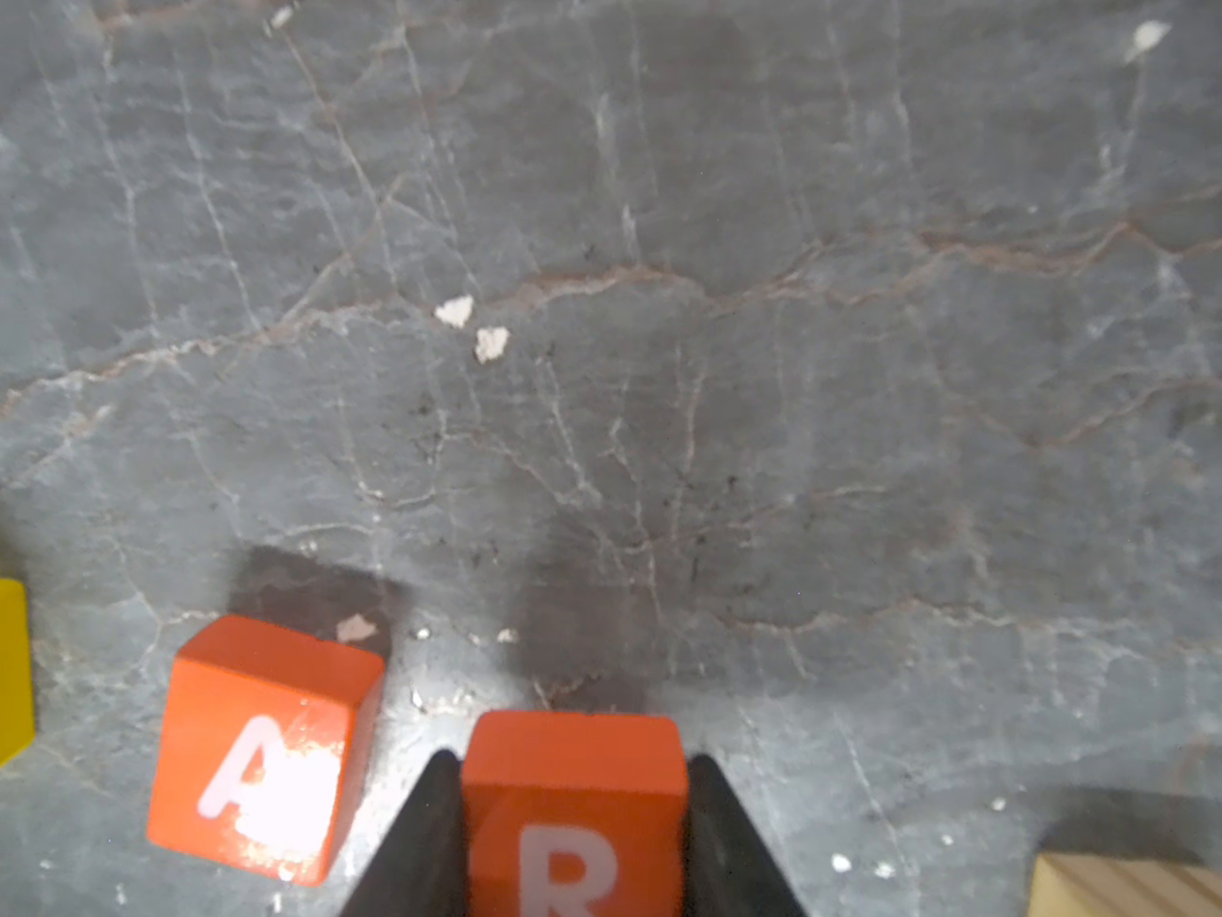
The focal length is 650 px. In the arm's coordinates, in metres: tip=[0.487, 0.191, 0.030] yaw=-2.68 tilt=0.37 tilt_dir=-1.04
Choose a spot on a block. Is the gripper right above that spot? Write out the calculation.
Block: pixel (260, 749)
Spot straight below the gripper: (587, 781)
Error right in the image ~ -0.050 m
Error up in the image ~ 0.001 m
Image right, in the arm's axes = (cos(yaw), sin(yaw)) = (cos(-2.68), sin(-2.68)) = (-0.895, -0.445)
Image up, in the arm's axes = (-sin(yaw), cos(yaw)) = (0.445, -0.895)
Move = error right * image right + error up * image up = -0.050 * (-0.895, -0.445) + 0.001 * (0.445, -0.895) = (0.045, 0.021) m
New position = tip + move = (0.487, 0.191) + (0.045, 0.021) = (0.532, 0.212) m
Distance to move = sqrt(0.045**2 + 0.021**2) = 0.050 m
Lined up (within 0.02 m)? 0.050 >= 0.02, so no
